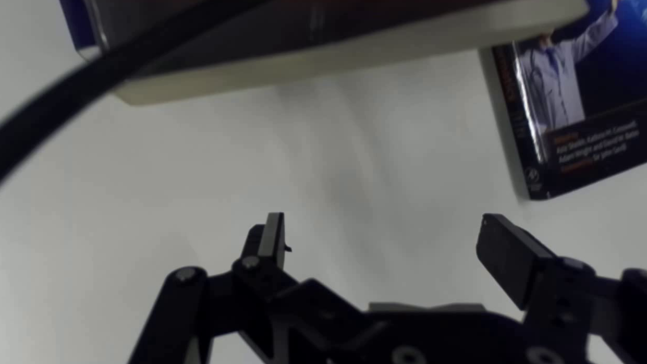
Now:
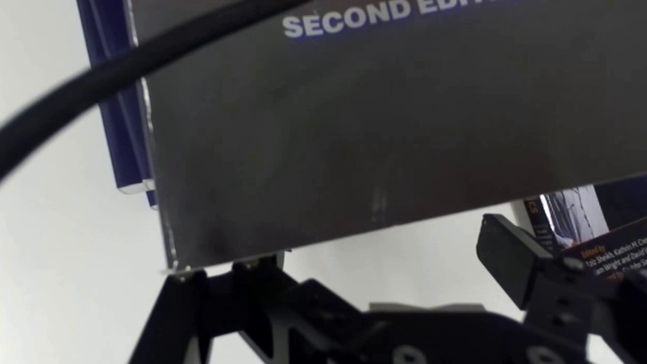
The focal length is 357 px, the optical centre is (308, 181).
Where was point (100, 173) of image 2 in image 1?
[64, 48]
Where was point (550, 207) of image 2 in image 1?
[528, 92]
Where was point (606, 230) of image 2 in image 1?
[582, 117]
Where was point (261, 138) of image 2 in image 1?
out of view
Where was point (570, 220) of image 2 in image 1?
[546, 107]
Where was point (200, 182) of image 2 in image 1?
[140, 8]
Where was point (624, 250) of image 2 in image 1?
[597, 137]
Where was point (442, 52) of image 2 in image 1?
out of view
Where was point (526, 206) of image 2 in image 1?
[504, 93]
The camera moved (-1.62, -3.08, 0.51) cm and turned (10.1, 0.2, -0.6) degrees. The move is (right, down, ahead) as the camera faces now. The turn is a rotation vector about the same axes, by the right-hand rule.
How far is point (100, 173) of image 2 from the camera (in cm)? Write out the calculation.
In image 1: (64, 48)
Lens distortion: small
Corrected for the turn = (64, 48) rotated by (-10.1, -0.2, 0.6) degrees = (75, 113)
Disparity in y = 113 − 173 = -60 px
Pixels from centre = 113 − 181 = -68 px
Depth = (focal length × move down − pixels from centre × move ahead) / disparity = (357 × (-3.08) − (-68) × 0.51) / (-60) = (-1099.56 − (-34.68)) / (-60) = -1064.88 / (-60) = 17.7 cm
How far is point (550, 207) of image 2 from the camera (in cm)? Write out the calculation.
In image 1: (528, 92)
Lens distortion: small
Corrected for the turn = (528, 92) rotated by (-10.1, -0.2, 0.6) degrees = (521, 159)
Disparity in y = 159 − 207 = -48 px
Pixels from centre = 159 − 181 = -22 px
Depth = (focal length × move down − pixels from centre × move ahead) / disparity = (357 × (-3.08) − (-22) × 0.51) / (-48) = (-1099.56 − (-11.22)) / (-48) = -1088.34 / (-48) = 22.7 cm
